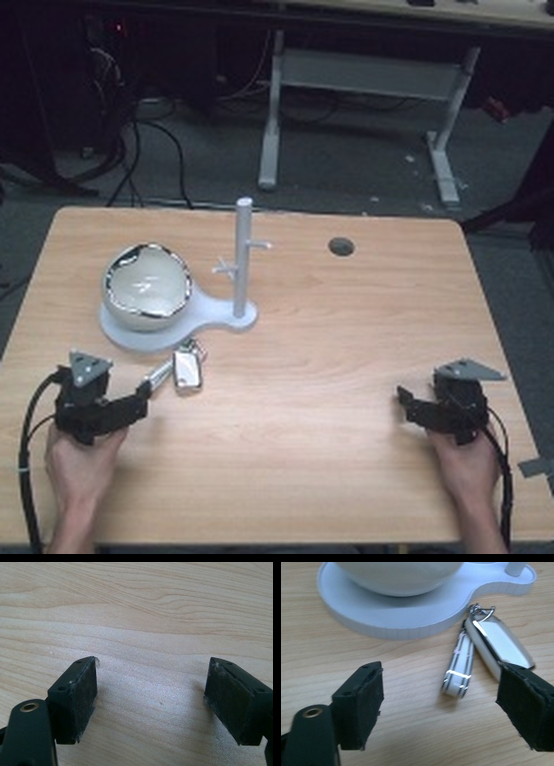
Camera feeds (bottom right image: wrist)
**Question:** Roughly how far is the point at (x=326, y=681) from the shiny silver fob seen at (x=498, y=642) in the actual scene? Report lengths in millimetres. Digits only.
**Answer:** 145

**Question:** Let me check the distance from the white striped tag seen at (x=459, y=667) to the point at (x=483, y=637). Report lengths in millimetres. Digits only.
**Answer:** 38

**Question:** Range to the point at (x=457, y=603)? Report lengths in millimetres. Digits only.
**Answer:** 190

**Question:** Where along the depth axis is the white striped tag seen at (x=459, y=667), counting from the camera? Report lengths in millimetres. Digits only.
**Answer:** 140

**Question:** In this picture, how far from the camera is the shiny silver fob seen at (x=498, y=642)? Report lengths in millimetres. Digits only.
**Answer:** 154

